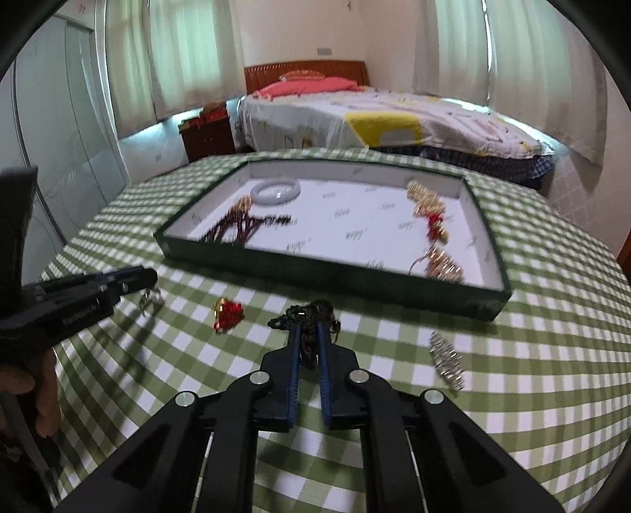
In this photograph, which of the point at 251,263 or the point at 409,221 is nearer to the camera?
the point at 251,263

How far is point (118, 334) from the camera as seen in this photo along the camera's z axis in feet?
0.561

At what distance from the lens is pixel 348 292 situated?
179 mm

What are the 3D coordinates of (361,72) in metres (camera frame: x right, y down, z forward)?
(0.626, -2.289, 2.029)

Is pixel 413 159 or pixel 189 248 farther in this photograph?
pixel 413 159

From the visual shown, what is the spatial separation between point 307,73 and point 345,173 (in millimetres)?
2151

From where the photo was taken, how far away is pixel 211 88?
1.678 meters

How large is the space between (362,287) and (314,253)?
6.8cm

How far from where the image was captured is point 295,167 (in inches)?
13.41

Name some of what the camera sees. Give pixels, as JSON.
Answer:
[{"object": "black cord ornament", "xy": [312, 314]}]

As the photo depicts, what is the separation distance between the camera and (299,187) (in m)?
0.311

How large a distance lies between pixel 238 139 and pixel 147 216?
224.0 cm

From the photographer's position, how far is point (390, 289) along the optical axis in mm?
161

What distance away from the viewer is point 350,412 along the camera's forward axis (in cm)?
6.5

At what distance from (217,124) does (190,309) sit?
83.69 inches

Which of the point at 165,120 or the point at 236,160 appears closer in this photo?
the point at 236,160

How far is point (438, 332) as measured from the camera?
0.151 meters

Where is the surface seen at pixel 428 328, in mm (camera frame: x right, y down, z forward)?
(87, 41, 154)
